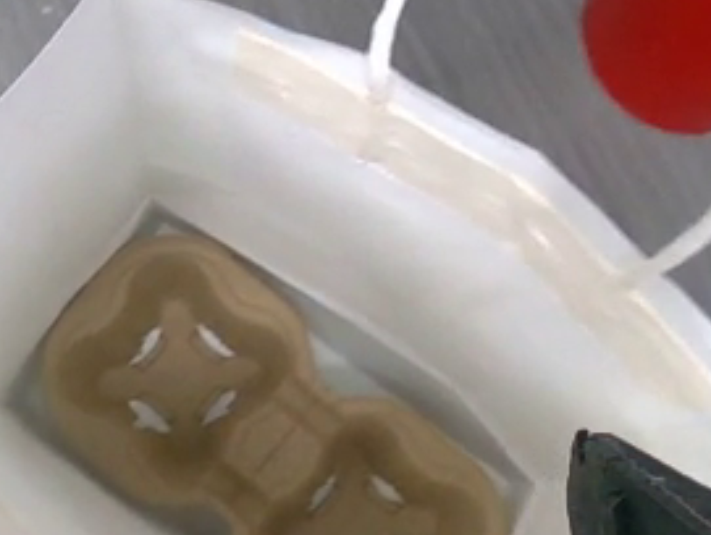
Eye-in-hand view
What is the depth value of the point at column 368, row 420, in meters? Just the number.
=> 0.447
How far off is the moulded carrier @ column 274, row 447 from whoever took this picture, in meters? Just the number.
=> 0.443
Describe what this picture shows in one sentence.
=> Seen from above, a brown moulded cup carrier lies at the bottom of an open white bag with white handles, with part of a red object and a dark gripper-like part at the edges.
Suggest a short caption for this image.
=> Drink carrier inside a white bag
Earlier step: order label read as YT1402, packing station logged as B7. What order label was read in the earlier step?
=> The order label was read as YT1402.
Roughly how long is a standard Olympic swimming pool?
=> An Olympic swimming pool is 50 metres long.
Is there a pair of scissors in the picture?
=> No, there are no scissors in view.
